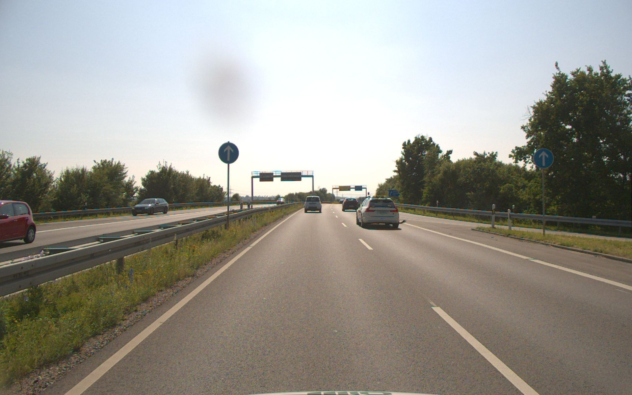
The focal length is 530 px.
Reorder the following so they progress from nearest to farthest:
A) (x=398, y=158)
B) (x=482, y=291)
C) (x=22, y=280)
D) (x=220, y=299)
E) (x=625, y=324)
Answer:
1. (x=22, y=280)
2. (x=625, y=324)
3. (x=220, y=299)
4. (x=482, y=291)
5. (x=398, y=158)

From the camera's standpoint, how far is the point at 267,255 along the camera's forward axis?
1344 centimetres

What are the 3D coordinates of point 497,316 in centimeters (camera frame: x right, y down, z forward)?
(228, 150, 688)

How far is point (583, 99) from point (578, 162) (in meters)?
3.84

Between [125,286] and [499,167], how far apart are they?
39343mm

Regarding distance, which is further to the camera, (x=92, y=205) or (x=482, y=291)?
(x=92, y=205)

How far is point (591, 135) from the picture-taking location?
1291 inches

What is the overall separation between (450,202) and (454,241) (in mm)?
32439

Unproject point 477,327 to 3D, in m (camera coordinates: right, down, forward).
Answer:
(1.87, 1.51, 6.33)

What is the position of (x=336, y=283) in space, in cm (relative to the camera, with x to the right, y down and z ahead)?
(26, 148, 926)

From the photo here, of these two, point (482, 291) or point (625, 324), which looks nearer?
point (625, 324)

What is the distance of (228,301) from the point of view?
25.1ft

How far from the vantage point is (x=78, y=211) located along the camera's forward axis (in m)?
44.4

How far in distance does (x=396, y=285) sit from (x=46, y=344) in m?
5.68

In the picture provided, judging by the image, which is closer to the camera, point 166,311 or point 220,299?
point 166,311

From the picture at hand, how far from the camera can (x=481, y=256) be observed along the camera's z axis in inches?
540

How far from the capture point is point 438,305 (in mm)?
7512

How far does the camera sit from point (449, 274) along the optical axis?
1063cm

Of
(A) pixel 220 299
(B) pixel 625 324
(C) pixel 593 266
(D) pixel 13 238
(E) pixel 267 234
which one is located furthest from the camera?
(E) pixel 267 234

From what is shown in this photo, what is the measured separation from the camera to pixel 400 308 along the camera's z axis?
7.24 m

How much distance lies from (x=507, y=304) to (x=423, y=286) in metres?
1.61

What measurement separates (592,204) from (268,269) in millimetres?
26861

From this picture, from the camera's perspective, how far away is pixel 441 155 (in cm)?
5862
